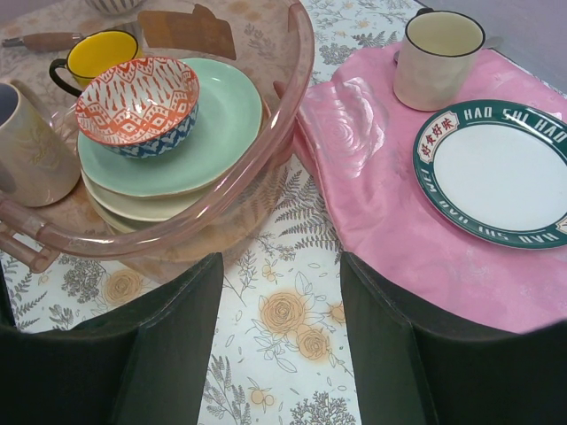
Query: Tapping the yellow mug on its right edge sends it which way, away from the centre or toward the centre of the image?
A: toward the centre
B: away from the centre
Result: B
Query: To spot the blue-rimmed plate at (491,157) near the end of an edge-to-edge sweep of the photo, should the sweep begin at the left or right edge?
A: right
B: left
Result: B
Query: When laying out callouts, which side of the yellow mug, left or right, is nearer the gripper?
A: right
B: left
Result: A
Query: Tapping the blue-rimmed plate at (491,157) on its left edge sends it which way, away from the centre or toward the centre of the image?
A: toward the centre
B: away from the centre
Result: B
